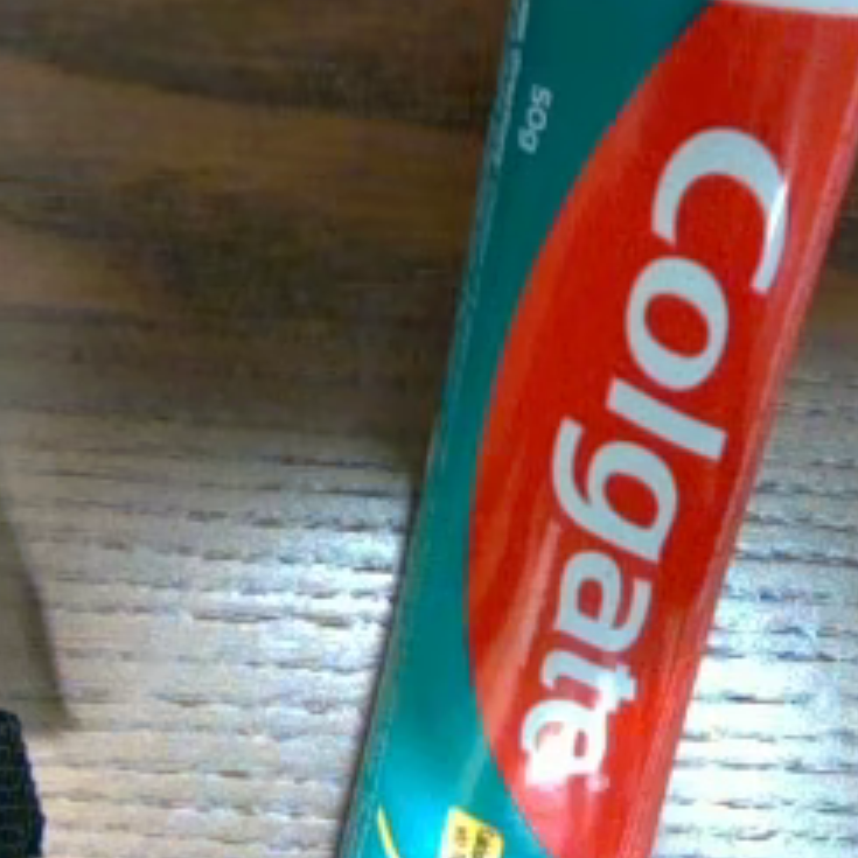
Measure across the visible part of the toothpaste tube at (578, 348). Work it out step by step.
Physical size ≈ 2.0 cm
Edge pixels: (456, 323), (775, 388)
Size in the image = sqrt((775 - 456)^2 + (388 - 323)^2) = 326 px
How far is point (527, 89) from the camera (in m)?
0.06
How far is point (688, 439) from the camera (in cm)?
6.7
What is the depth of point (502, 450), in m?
0.07
